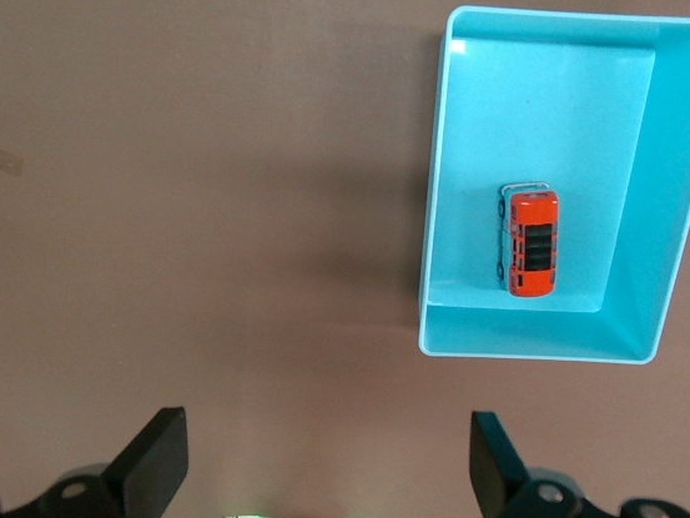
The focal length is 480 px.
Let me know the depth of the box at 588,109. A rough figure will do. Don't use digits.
forty-nine centimetres
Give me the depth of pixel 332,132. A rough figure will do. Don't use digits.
fifty-one centimetres
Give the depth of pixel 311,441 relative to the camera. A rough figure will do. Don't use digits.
sixty-three centimetres
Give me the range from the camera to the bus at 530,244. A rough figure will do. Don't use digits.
forty-eight centimetres
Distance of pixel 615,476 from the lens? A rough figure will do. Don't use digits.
sixty-four centimetres
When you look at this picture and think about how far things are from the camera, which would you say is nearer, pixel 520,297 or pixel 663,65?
pixel 663,65
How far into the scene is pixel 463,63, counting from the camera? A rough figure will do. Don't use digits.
forty-eight centimetres
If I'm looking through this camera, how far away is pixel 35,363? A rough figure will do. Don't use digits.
sixty-one centimetres
